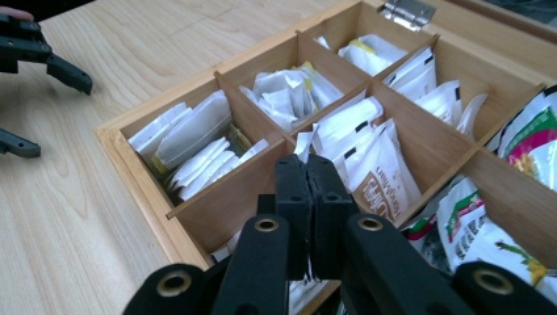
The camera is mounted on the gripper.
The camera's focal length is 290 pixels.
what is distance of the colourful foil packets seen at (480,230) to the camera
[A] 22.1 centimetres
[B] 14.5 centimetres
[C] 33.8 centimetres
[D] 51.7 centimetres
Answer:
[B] 14.5 centimetres
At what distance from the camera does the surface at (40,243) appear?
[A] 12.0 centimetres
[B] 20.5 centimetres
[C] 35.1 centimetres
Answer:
[B] 20.5 centimetres
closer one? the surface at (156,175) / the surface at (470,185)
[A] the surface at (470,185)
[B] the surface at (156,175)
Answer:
[A] the surface at (470,185)
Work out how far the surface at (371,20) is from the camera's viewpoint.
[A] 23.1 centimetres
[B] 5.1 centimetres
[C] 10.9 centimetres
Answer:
[A] 23.1 centimetres
